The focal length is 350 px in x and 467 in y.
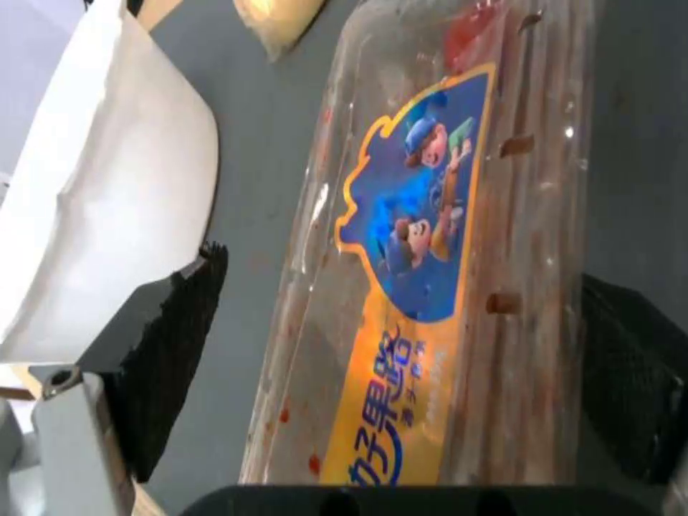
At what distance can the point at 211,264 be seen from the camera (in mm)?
110

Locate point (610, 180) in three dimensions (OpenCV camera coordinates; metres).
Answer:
(0.086, -0.020, 0.112)

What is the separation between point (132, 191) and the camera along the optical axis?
0.204 meters

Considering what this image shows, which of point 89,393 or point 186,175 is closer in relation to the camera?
point 89,393

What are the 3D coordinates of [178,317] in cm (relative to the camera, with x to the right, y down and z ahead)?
(-4.2, 1.1, 8.8)

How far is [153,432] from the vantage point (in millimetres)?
77

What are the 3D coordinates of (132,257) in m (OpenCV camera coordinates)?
(-0.128, -0.002, 0.210)

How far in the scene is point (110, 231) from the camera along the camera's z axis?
0.642 ft

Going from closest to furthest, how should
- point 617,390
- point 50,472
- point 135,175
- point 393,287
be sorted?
point 50,472
point 617,390
point 393,287
point 135,175

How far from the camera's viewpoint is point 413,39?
0.138m

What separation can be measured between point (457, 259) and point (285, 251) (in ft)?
0.386

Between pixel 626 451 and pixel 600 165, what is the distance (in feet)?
0.231

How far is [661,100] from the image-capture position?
109 millimetres

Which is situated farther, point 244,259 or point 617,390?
point 244,259

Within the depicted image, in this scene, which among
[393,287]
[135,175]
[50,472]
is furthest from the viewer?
[135,175]

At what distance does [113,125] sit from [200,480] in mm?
158

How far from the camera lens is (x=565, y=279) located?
0.288 ft

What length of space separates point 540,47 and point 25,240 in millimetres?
405

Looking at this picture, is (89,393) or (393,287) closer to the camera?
(89,393)

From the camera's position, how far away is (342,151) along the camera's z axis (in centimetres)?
14.4

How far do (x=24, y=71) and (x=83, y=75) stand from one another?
0.908 metres

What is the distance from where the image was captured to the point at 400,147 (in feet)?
0.409

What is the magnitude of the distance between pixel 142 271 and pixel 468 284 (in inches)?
7.88
